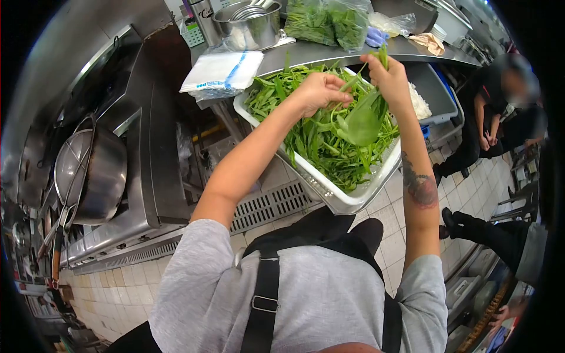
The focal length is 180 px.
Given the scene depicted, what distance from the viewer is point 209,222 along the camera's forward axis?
24.7 cm

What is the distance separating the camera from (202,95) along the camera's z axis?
38.7cm

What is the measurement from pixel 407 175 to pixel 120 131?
33.82 inches

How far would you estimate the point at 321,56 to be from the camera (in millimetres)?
486

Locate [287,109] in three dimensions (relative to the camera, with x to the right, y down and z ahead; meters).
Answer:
(0.019, -0.118, 0.271)

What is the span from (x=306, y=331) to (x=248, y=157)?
26.0 cm

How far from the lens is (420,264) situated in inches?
7.59

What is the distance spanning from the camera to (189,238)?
21.8 cm

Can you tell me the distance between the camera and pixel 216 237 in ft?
0.76

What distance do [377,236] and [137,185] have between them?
85.5 centimetres

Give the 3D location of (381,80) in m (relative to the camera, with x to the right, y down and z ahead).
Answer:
(0.179, -0.175, 0.231)

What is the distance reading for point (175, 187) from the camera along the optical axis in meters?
0.60

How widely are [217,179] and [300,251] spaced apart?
0.590 ft

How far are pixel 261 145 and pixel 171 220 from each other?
40.3cm

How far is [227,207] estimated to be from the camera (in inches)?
11.77

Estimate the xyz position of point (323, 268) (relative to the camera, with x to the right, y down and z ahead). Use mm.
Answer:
(72, 127, 245)

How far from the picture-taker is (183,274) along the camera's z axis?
0.517 ft

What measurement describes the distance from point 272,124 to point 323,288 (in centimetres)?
25.8
